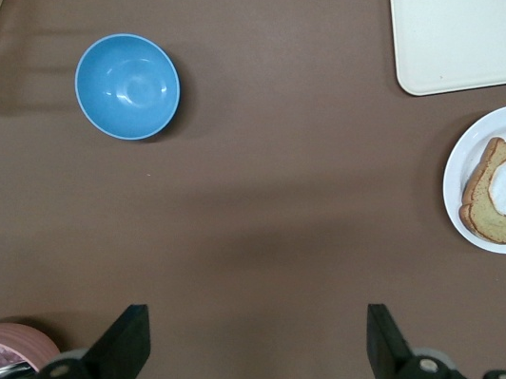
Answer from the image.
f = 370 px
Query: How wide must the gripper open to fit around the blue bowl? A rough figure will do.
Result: around 132 millimetres
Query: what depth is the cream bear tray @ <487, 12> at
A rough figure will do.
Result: around 514 millimetres
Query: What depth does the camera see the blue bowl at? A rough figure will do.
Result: around 513 millimetres
